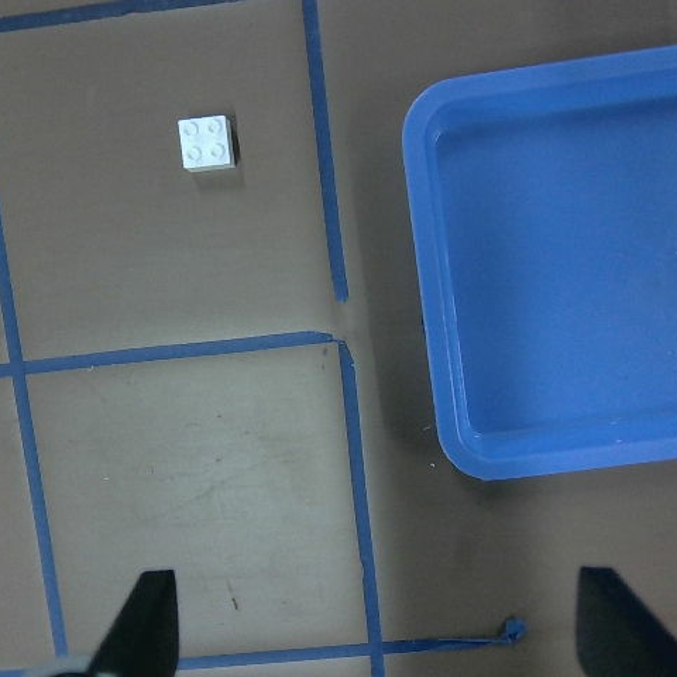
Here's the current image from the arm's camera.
A hand reaching in from which edge of the photo is more likely to knock the tray at (607, 267), left or right? Right.
Holding the gripper still, which way must the block at (208, 143) be shifted, left or right as the camera sees it, to end up at the gripper? Right.
If the image were mirrored left to right before planning, on which side, left or right, would the tray at (607, 267) appear? Left.
